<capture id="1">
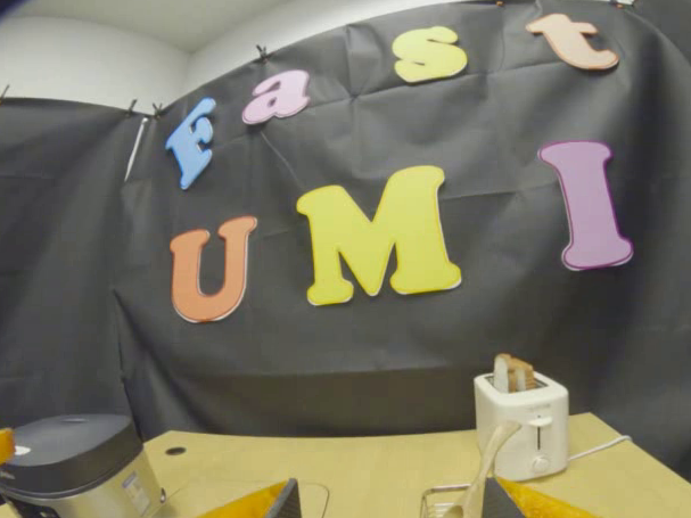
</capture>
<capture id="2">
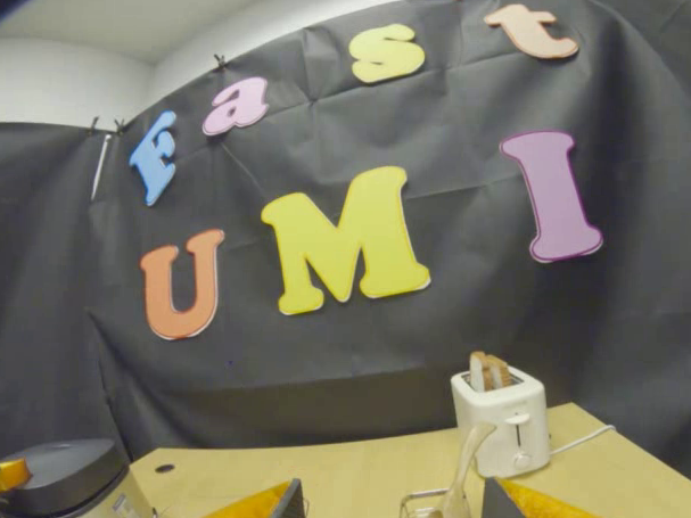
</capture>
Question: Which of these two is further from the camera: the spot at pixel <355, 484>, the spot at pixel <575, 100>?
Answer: I'd go with the spot at pixel <575, 100>.

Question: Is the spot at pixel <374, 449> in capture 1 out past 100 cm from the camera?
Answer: no

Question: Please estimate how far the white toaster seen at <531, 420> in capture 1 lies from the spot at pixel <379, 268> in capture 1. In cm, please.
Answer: My estimate is 48.0 cm.

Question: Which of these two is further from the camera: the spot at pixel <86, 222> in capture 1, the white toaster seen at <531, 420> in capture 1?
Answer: The spot at pixel <86, 222> in capture 1 is further.

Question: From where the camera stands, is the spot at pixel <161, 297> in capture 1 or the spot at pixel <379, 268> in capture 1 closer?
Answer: The spot at pixel <379, 268> in capture 1 is closer.

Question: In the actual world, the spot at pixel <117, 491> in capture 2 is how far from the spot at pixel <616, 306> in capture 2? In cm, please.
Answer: Approximately 92.9 cm.

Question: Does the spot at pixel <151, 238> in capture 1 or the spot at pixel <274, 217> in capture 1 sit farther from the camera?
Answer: the spot at pixel <151, 238> in capture 1

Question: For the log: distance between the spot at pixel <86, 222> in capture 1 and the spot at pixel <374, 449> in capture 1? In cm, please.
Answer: Just about 122.9 cm.

